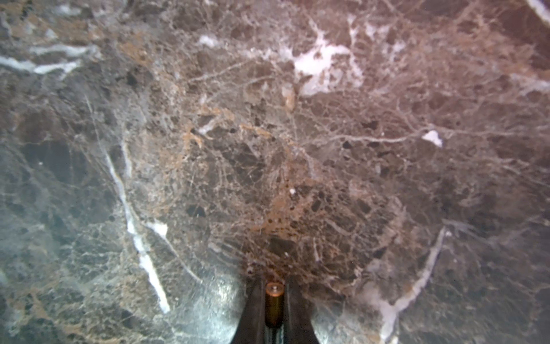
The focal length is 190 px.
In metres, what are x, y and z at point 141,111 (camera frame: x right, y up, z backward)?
(-0.069, 0.033, -0.101)

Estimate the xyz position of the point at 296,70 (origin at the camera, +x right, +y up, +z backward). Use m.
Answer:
(0.012, 0.050, -0.095)

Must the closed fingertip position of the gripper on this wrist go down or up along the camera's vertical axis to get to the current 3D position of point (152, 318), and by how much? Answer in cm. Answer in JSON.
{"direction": "down", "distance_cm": 2.0}

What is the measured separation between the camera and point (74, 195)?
105 millimetres

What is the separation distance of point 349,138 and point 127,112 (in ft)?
0.379

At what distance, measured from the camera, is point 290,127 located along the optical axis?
0.096 metres

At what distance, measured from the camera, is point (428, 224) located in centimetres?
9.3

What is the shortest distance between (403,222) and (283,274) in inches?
2.50

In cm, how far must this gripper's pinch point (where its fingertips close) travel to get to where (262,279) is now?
0.6

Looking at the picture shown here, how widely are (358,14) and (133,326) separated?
189mm

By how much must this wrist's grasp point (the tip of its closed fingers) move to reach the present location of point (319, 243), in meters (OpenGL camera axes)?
(0.024, 0.020, -0.002)

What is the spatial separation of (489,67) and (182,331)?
0.636 feet

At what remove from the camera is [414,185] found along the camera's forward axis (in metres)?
0.093

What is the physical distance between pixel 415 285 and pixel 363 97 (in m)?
0.089

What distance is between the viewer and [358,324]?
96 millimetres

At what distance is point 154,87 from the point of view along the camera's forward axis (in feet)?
0.330

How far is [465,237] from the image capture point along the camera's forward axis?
92 millimetres

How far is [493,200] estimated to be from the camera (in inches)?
3.55

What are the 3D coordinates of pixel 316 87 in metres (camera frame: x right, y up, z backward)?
(0.022, 0.042, -0.095)

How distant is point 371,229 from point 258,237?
56 millimetres

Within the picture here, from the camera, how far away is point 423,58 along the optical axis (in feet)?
0.299

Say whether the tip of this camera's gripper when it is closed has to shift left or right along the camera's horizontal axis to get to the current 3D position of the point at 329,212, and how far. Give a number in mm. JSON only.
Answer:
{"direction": "right", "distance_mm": 29}
